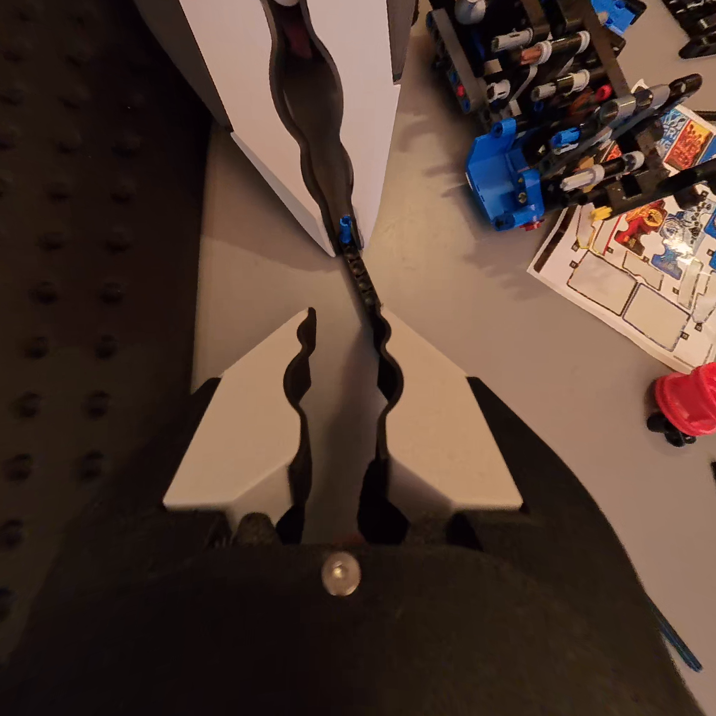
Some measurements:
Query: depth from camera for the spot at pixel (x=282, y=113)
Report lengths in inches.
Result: 4.7 inches
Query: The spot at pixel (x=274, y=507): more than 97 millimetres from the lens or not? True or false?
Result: false
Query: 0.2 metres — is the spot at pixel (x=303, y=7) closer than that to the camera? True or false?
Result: true
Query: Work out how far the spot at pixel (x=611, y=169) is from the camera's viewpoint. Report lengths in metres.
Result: 0.143 metres
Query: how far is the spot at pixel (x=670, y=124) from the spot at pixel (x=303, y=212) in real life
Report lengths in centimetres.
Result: 22.7 centimetres
